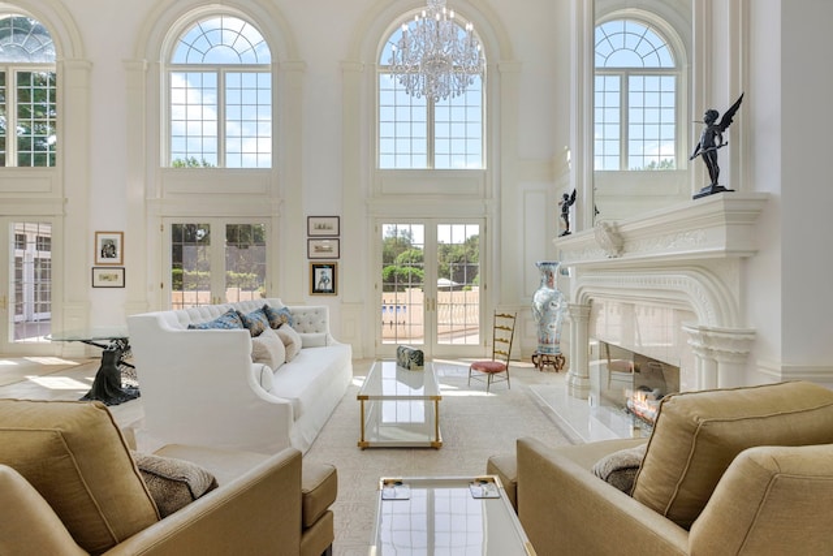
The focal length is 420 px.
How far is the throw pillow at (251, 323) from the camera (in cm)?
382.8
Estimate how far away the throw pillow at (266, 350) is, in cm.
354.3
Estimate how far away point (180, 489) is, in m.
1.220
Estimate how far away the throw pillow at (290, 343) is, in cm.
425.0
